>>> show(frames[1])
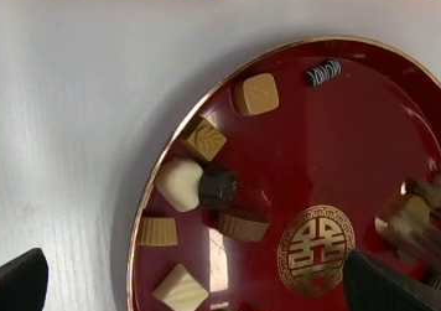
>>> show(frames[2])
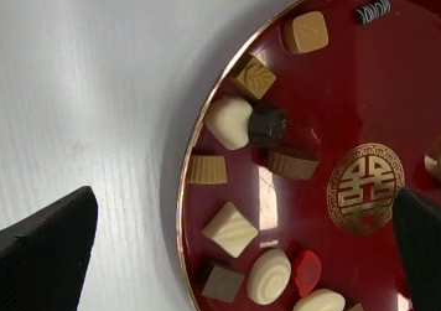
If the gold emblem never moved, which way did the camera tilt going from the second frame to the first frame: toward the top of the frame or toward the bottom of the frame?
toward the top of the frame
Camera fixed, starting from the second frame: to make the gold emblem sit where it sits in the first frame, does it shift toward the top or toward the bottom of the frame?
toward the bottom
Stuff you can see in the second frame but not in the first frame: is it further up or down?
down
